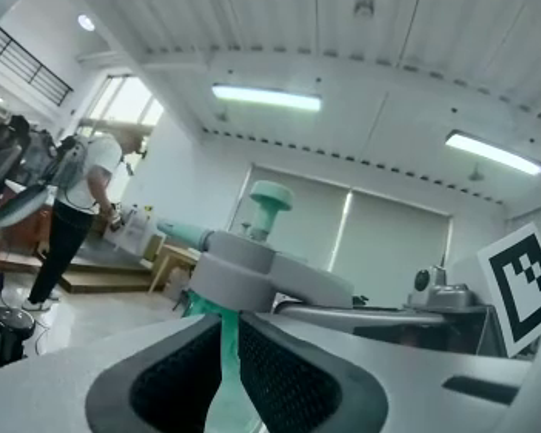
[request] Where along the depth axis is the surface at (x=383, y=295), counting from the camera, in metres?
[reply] 3.426 metres.
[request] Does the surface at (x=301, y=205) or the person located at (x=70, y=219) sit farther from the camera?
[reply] The surface at (x=301, y=205).
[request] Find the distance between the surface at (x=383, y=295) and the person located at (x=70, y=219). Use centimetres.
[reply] 393.3 centimetres.
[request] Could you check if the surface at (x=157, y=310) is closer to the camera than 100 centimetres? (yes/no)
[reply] No.
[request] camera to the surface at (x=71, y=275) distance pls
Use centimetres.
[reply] 183.8 centimetres.
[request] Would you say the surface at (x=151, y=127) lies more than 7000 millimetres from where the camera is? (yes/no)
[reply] No.
